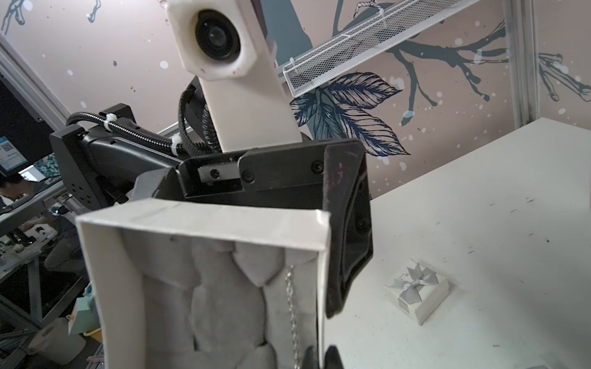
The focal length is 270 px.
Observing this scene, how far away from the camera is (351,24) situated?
630 millimetres

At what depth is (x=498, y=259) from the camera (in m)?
0.409

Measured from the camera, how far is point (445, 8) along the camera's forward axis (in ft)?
1.854

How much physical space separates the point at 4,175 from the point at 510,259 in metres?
1.136

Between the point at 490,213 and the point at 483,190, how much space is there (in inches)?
3.00

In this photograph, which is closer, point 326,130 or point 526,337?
point 526,337

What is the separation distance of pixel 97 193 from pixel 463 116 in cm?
80.2

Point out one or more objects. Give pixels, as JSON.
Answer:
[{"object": "silver necklace", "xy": [291, 317]}]

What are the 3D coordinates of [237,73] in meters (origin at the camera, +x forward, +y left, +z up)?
(0.136, 0.027, 0.048)

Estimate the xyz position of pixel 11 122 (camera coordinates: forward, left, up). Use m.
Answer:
(0.742, 0.681, 0.135)

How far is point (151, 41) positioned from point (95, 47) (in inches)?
4.49

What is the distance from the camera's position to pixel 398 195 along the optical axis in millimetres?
681

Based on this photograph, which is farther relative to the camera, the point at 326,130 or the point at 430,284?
the point at 326,130

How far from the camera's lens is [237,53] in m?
0.133

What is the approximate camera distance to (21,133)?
2.479ft

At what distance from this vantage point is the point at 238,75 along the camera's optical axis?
0.448 ft

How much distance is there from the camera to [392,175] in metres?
0.769
